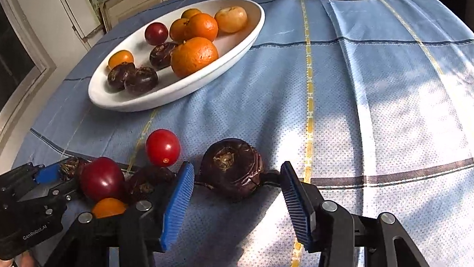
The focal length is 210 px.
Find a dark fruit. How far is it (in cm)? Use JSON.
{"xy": [143, 80], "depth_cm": 20.8}
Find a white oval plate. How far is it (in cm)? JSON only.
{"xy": [171, 88], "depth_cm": 16.2}
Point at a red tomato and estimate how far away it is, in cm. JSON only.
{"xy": [162, 146], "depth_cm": 14.5}
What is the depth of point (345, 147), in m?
0.129
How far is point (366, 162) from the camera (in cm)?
11.6
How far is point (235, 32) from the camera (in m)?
0.259
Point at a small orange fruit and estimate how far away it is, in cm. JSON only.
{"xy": [196, 53], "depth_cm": 17.6}
